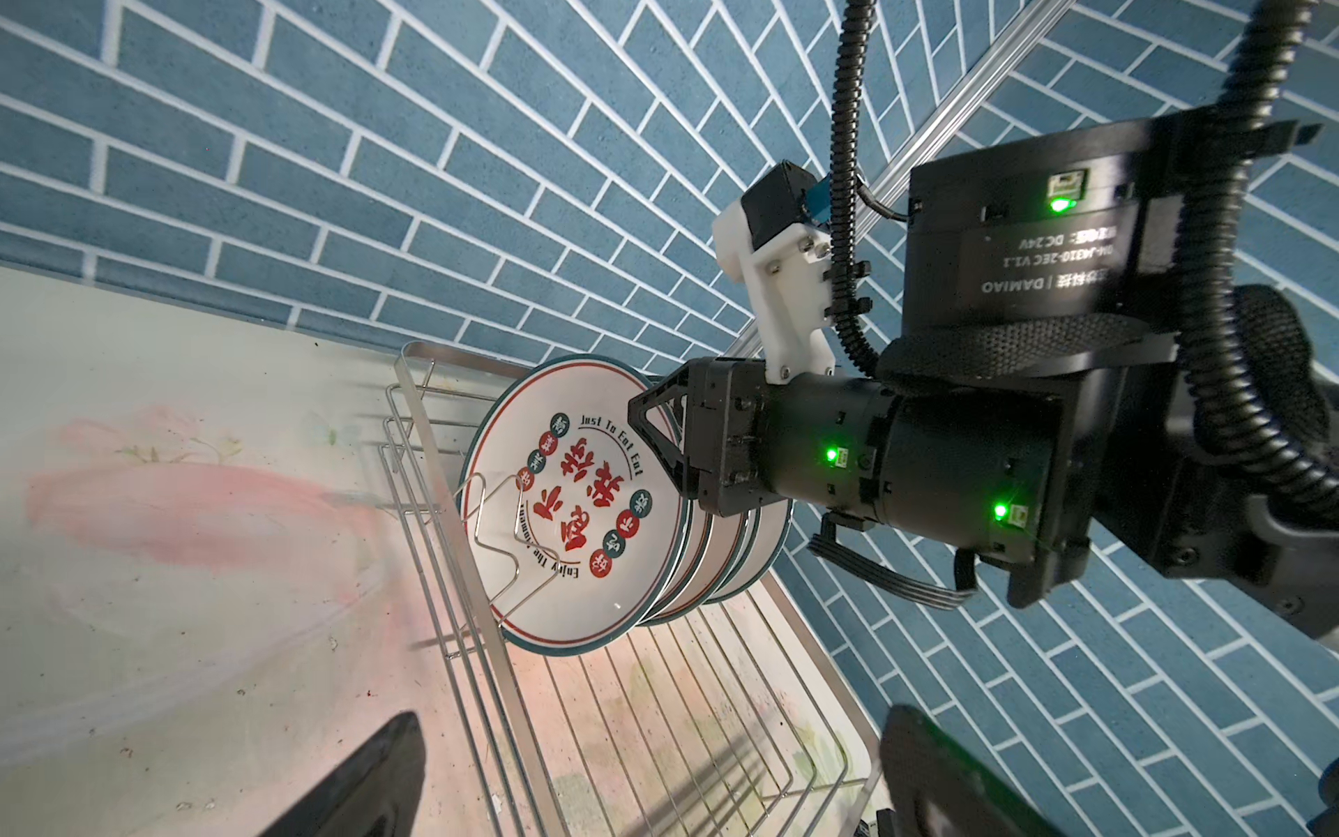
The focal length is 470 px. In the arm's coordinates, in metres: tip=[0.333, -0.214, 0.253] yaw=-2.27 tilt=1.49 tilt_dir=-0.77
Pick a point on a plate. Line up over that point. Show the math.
Plate: pixel (579, 527)
Going straight down, the gripper lands: below the image
Error right in the image ≈ 0.052 m
Error up in the image ≈ 0.230 m
Image right, in the arm's axes = (cos(yaw), sin(yaw)) = (cos(-2.27), sin(-2.27)) = (-0.644, -0.765)
Image up, in the arm's axes = (-sin(yaw), cos(yaw)) = (0.765, -0.644)
Move = error right * image right + error up * image up = 0.052 * (-0.644, -0.765) + 0.230 * (0.765, -0.644) = (0.142, -0.188) m
Target = tip + move = (0.333, -0.214) + (0.142, -0.188) = (0.475, -0.402) m
Distance to move = sqrt(0.142^2 + (-0.188)^2) = 0.236 m
Lined up before the move (within 0.02 m)? 0.236 >= 0.02, so no
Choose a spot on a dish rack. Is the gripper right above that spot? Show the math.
Dish rack: pixel (704, 727)
Going straight down, the gripper lands: below the image
Error right in the image ≈ 0.255 m
Error up in the image ≈ 0.188 m
Image right, in the arm's axes = (cos(yaw), sin(yaw)) = (cos(-2.27), sin(-2.27)) = (-0.644, -0.765)
Image up, in the arm's axes = (-sin(yaw), cos(yaw)) = (0.765, -0.644)
Move = error right * image right + error up * image up = 0.255 * (-0.644, -0.765) + 0.188 * (0.765, -0.644) = (-0.020, -0.316) m
Target = tip + move = (0.333, -0.214) + (-0.020, -0.316) = (0.313, -0.530) m
Distance to move = sqrt((-0.020)^2 + (-0.316)^2) = 0.317 m
Lined up (within 0.02 m)? 0.317 >= 0.02, so no
